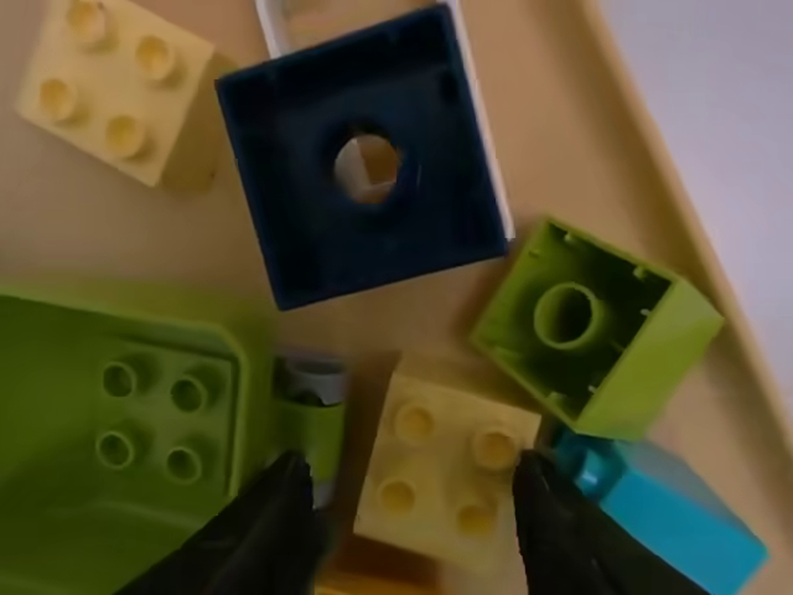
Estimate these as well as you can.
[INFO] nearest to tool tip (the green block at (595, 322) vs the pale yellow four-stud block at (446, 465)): the pale yellow four-stud block
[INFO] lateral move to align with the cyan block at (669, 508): 1.8 inches right
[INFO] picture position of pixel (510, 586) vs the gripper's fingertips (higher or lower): lower
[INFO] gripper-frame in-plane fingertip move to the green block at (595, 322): 1.4 inches right, 1.2 inches up
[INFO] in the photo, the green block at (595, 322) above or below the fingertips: above
